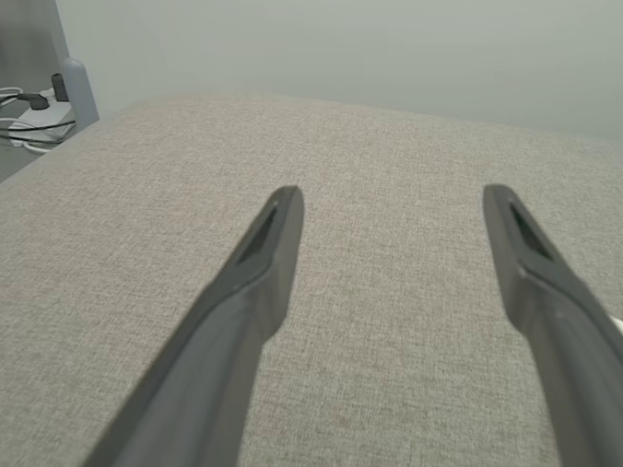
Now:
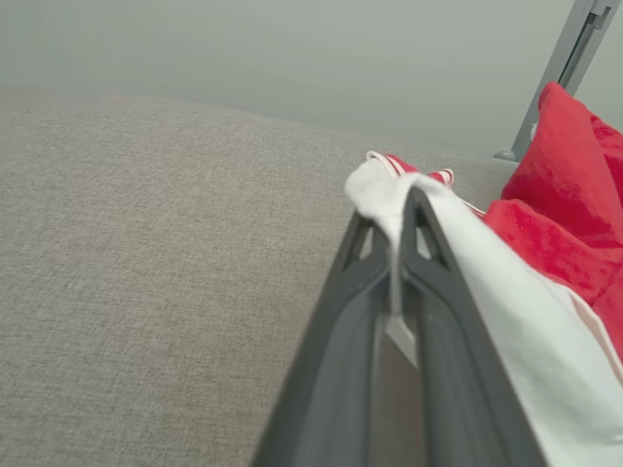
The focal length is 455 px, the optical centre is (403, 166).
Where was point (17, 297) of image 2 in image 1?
[213, 266]
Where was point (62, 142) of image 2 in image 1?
[227, 136]
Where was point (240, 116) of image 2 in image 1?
[372, 110]
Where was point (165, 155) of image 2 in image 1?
[315, 144]
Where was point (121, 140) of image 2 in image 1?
[275, 133]
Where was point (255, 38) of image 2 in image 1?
[372, 40]
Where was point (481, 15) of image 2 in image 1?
out of view
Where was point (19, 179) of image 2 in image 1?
[198, 167]
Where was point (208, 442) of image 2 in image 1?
[399, 403]
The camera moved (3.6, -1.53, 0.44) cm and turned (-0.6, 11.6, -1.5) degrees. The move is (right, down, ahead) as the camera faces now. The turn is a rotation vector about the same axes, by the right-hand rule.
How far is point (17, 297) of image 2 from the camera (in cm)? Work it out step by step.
Match in image 1: (213, 266)
Lens distortion: too large to triangulate
Depth ≈ 21.3 cm
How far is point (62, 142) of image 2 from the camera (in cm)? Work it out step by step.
Match in image 1: (227, 136)
Lens distortion: too large to triangulate
Depth ≈ 32.6 cm
